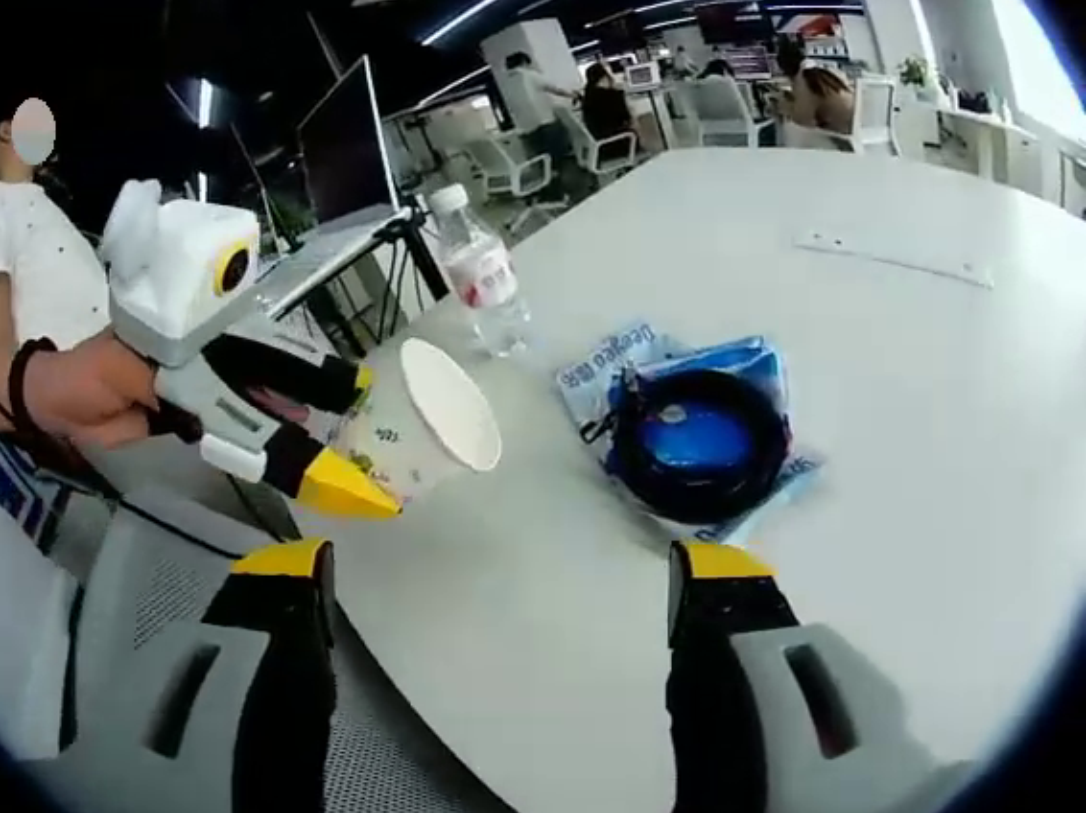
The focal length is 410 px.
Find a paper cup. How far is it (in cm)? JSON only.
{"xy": [423, 428], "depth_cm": 16.5}
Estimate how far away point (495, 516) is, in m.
0.260
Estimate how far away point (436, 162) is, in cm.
472.5
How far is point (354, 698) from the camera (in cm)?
16.6
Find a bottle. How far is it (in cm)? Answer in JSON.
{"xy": [474, 255], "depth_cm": 34.8}
